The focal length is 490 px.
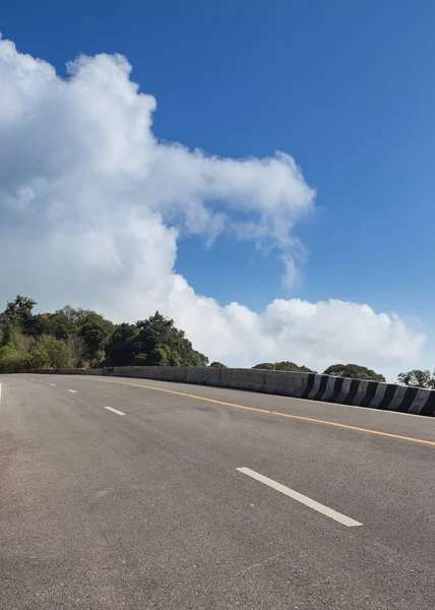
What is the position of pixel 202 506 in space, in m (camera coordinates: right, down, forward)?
(-0.14, 1.95, 4.76)

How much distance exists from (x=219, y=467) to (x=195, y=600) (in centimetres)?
322

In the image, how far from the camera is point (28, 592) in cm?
321

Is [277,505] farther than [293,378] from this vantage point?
No

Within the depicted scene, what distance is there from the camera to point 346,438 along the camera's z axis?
26.7 feet

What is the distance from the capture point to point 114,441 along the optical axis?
8.30 metres

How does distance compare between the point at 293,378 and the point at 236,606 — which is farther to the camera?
the point at 293,378

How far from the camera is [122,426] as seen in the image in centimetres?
991

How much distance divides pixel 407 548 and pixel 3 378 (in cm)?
4494

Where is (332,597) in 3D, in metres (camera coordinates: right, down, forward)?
(0.72, 1.82, 3.06)

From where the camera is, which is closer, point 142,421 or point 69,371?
point 142,421

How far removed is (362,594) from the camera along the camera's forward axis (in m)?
3.09

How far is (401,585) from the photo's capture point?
3.20 m

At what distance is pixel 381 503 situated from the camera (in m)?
4.77

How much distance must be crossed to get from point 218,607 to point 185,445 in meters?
4.72

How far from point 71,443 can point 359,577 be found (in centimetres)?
610

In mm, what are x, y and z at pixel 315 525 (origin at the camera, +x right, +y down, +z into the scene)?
(845, 1896, 4234)

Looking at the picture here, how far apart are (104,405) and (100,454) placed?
714 centimetres

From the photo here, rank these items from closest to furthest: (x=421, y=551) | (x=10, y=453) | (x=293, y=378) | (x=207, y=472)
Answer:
(x=421, y=551) < (x=207, y=472) < (x=10, y=453) < (x=293, y=378)

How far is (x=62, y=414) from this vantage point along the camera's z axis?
12555mm

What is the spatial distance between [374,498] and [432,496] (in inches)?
23.7

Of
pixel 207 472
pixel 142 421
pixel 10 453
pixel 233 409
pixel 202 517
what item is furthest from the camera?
pixel 233 409

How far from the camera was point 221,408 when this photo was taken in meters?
12.7
